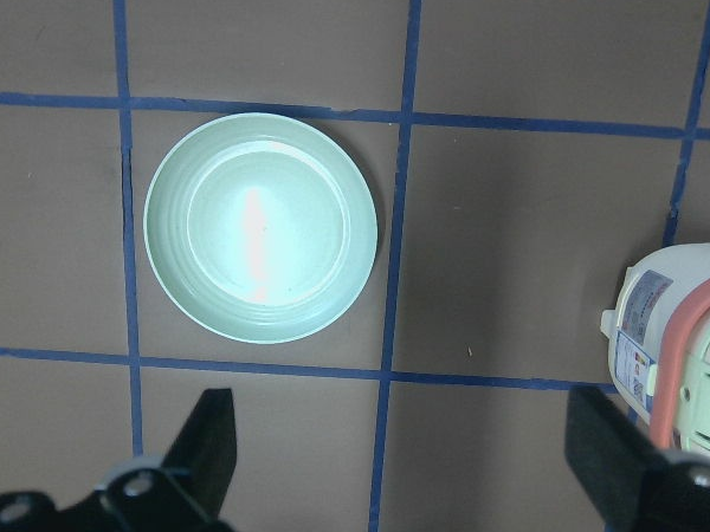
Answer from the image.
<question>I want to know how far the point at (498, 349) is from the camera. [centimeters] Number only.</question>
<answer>50.3</answer>
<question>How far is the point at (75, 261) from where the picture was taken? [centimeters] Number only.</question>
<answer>49.7</answer>
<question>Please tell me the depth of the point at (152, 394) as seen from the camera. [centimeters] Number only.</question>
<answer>51.8</answer>
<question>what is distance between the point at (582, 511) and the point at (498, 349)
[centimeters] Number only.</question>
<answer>18.6</answer>
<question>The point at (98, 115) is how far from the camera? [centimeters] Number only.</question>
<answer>47.4</answer>
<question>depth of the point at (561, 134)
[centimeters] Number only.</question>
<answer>47.0</answer>
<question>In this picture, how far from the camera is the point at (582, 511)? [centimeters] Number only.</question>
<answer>52.9</answer>
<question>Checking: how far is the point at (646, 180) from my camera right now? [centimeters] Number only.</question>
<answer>47.5</answer>
